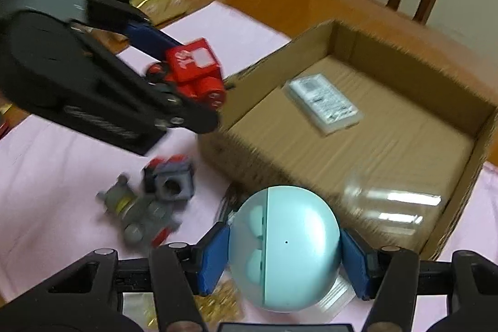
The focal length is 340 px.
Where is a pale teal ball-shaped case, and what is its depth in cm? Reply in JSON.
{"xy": [286, 248], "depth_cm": 12.6}
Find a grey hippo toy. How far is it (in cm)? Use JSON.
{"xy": [137, 212], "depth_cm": 28.1}
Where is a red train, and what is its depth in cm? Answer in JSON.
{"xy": [192, 68], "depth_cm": 20.7}
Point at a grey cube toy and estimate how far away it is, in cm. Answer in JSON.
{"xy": [172, 184], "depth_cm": 30.9}
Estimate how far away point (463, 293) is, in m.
0.069
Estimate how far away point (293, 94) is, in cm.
40.3
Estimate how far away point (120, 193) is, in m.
0.293
